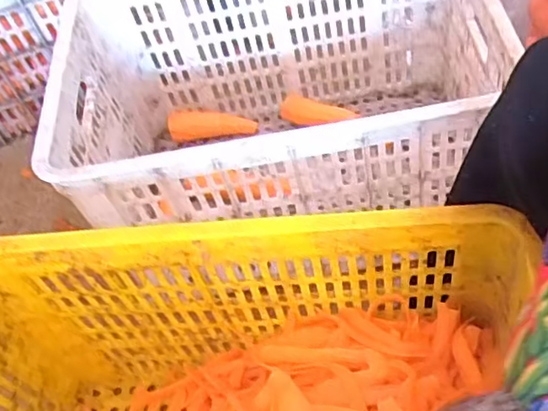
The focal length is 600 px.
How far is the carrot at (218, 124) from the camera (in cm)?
96.5
